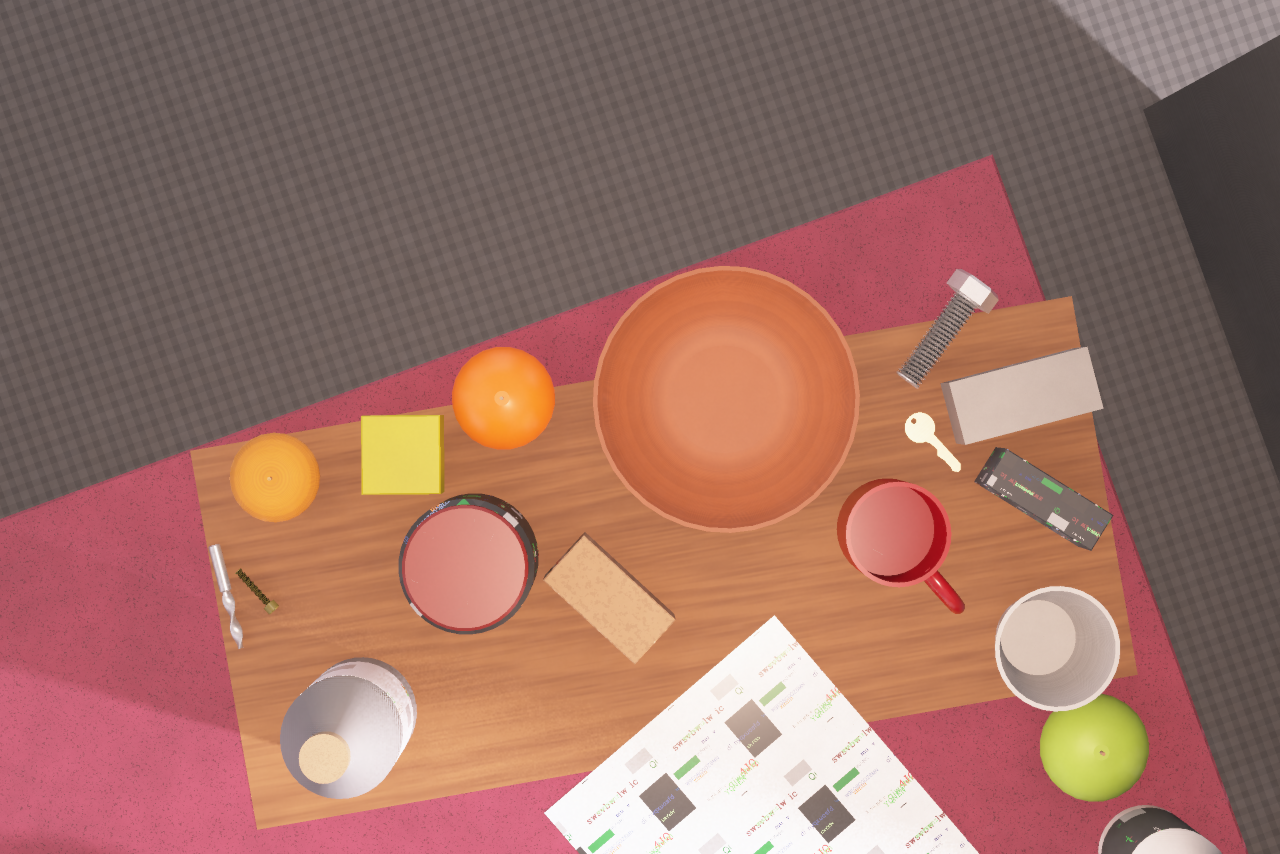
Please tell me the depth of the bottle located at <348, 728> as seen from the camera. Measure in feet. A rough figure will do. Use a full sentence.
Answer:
The picture puts the bottle located at <348, 728> at a depth of 7 ft.
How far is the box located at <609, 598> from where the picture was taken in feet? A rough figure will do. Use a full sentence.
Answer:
The camera is separated from the box located at <609, 598> by 7 ft.
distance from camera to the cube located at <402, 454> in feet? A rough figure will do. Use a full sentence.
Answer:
In this image, the depth of the cube located at <402, 454> is roughly 7 ft.
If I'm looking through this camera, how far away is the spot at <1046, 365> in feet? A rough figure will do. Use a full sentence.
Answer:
The spot at <1046, 365> appears at a camera distance of 7 ft.
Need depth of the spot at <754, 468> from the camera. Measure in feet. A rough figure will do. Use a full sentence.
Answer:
The camera's distance to the spot at <754, 468> comes out to 8 ft.
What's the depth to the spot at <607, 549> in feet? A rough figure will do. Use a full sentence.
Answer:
In this image, the depth of the spot at <607, 549> is roughly 8 ft.
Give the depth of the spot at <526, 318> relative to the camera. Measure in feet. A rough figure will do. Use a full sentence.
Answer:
The range from the camera to the spot at <526, 318> is 10 ft.
